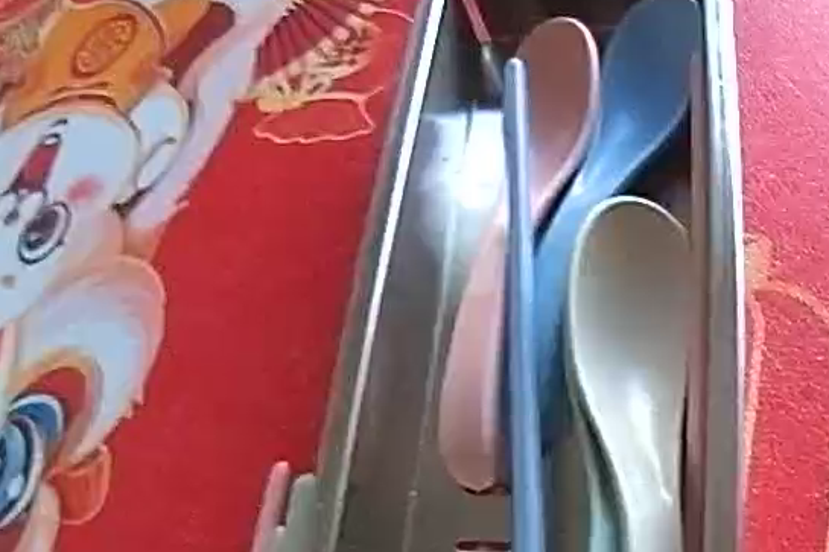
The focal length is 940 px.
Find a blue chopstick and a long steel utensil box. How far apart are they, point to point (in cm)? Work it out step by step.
Blue chopstick: pixel (528, 526), depth ≈ 22.5 cm
Long steel utensil box: pixel (396, 435), depth ≈ 24.2 cm
Difference in the image plane ≈ 3.9 cm
Depth difference = 24.2 - 22.5 = 1.7 cm
Straight-line distance = sqrt(difference in the image plane^2 + depth difference^2) = sqrt(3.9^2 + 1.7^2) = 4.3 cm
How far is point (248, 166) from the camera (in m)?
0.329
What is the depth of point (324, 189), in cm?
31.3
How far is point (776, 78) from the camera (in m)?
0.281
